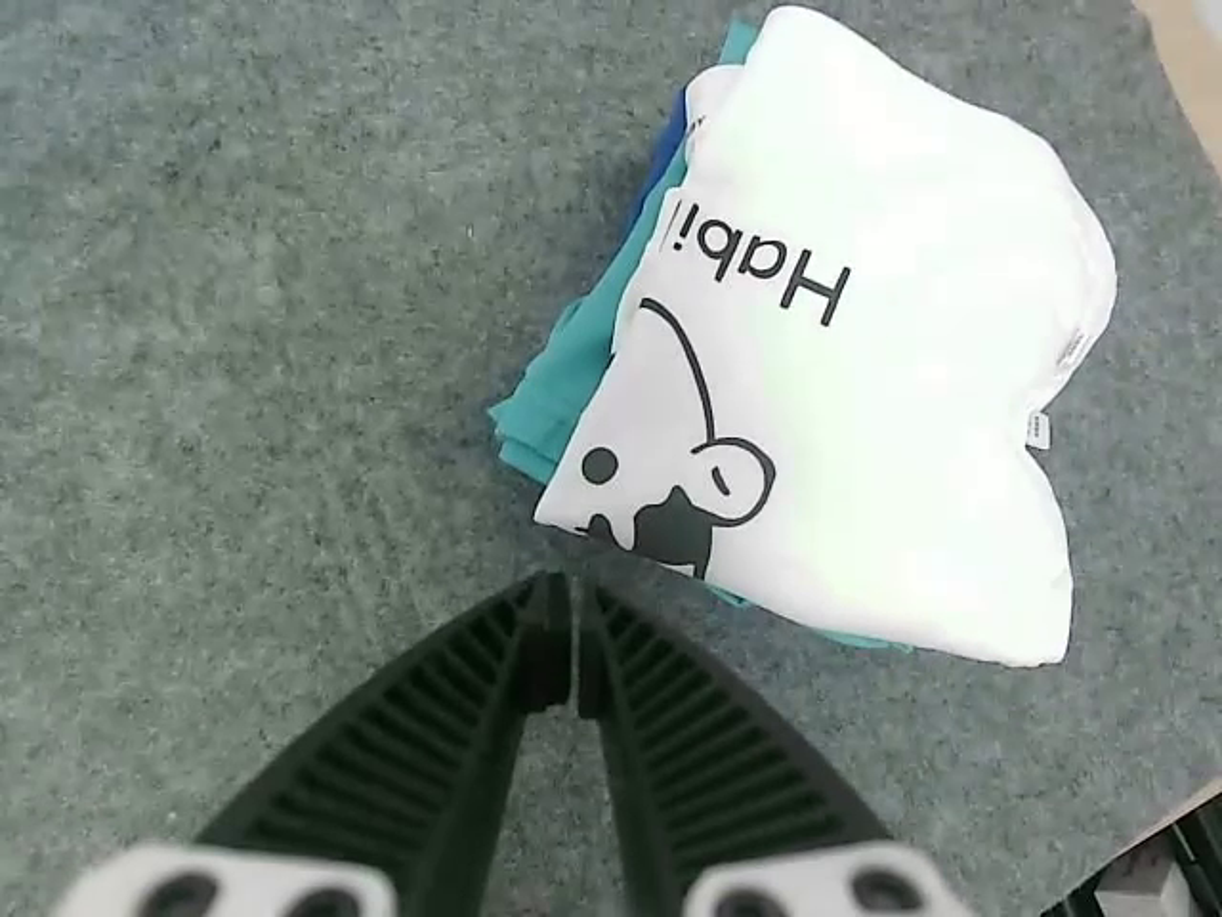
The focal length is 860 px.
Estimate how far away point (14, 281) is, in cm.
27.4
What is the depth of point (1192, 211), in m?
0.388
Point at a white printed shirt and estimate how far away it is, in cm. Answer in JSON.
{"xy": [860, 344], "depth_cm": 25.4}
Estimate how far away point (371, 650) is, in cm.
27.0
